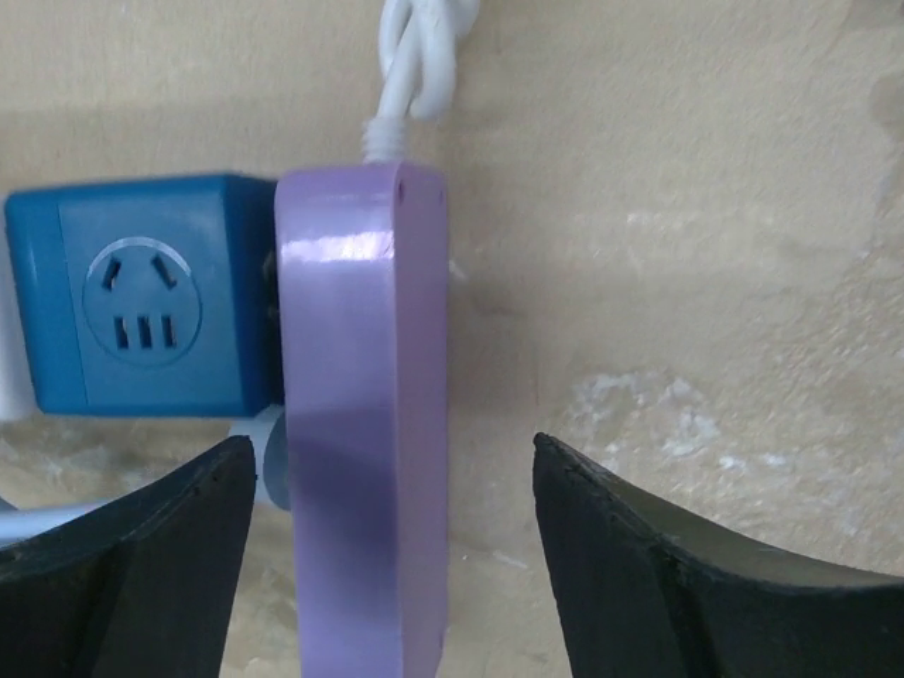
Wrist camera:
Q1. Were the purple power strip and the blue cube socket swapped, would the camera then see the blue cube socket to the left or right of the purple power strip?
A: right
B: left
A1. A

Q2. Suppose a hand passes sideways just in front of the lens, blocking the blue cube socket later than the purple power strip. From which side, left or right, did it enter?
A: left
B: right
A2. B

